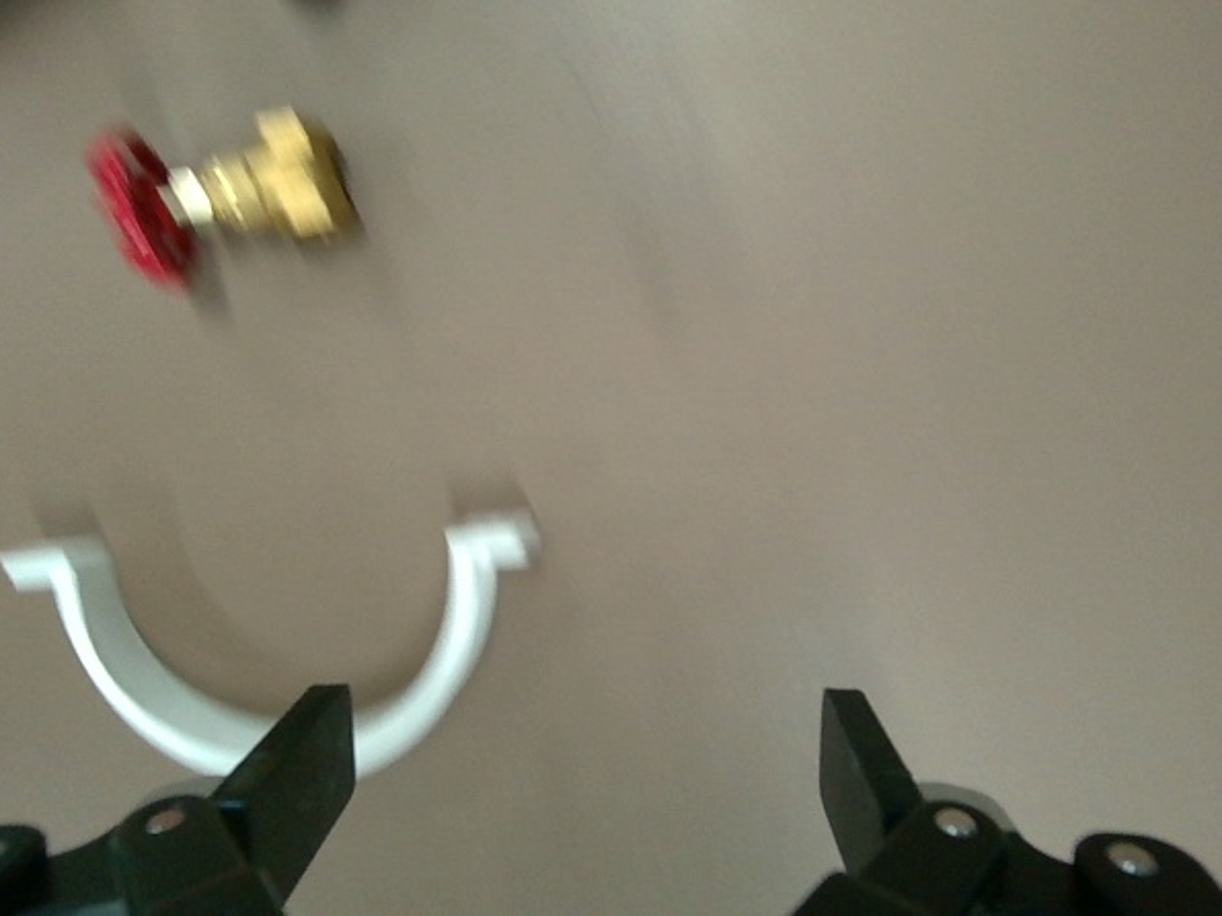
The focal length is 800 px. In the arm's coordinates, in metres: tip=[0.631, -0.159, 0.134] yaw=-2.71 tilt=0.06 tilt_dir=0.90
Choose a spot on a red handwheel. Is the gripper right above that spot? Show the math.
Red handwheel: pixel (130, 175)
Where the gripper would land: (629, 555)
Gap right in the image ≈ -0.159 m
Gap up in the image ≈ 0.137 m
Image right, in the arm's axes = (cos(yaw), sin(yaw)) = (cos(-2.71), sin(-2.71)) = (-0.908, -0.418)
Image up, in the arm's axes = (-sin(yaw), cos(yaw)) = (0.418, -0.908)
Move = gap right * image right + gap up * image up = -0.159 * (-0.908, -0.418) + 0.137 * (0.418, -0.908) = (0.202, -0.058) m
New position = tip + move = (0.631, -0.159) + (0.202, -0.058) = (0.833, -0.217) m
Length of the move = sqrt(0.202^2 + (-0.058)^2) = 0.210 m
Lined up (within 0.02 m)? 0.210 >= 0.02, so no
